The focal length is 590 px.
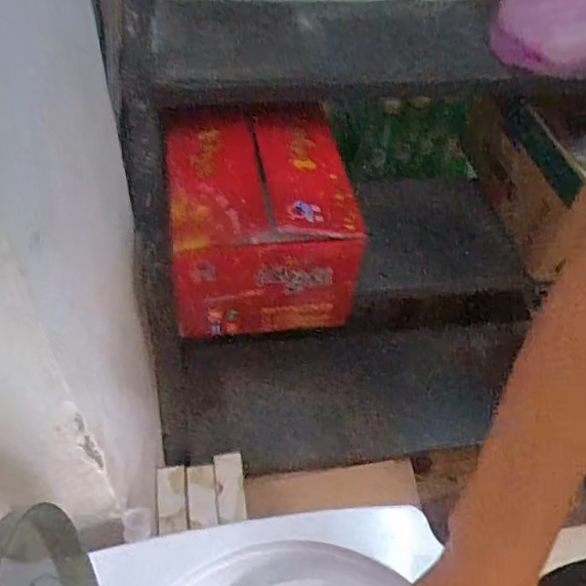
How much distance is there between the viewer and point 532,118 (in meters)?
0.874

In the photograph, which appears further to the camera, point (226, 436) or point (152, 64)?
point (226, 436)

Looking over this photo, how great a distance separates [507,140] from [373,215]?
0.814 feet

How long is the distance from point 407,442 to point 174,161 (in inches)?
23.80

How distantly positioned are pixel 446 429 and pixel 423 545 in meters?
0.521

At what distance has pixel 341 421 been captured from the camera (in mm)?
1006

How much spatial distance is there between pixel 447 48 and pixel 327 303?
1.245ft

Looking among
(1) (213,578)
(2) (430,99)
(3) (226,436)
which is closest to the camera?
(1) (213,578)

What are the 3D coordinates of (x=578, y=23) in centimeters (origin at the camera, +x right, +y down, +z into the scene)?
(37.3, -35.3, 76.8)

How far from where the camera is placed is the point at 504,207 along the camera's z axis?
884 mm

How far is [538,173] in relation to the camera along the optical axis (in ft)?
2.834

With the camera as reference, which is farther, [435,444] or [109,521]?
[435,444]

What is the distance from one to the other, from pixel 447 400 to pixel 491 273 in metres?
0.244

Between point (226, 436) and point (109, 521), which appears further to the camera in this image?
point (226, 436)

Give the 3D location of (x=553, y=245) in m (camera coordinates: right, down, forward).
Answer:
(0.390, -0.071, 0.878)

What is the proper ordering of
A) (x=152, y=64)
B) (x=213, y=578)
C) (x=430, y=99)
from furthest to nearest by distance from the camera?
(x=430, y=99), (x=152, y=64), (x=213, y=578)

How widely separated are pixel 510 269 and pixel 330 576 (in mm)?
585

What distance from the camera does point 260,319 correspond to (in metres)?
0.784

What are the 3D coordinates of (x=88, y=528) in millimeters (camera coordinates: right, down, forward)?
(-179, 206, 516)

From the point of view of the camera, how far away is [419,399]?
3.335 feet

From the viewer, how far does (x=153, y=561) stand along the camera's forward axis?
0.472 meters

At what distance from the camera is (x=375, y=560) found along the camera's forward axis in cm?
49.6

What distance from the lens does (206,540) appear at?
19.19 inches
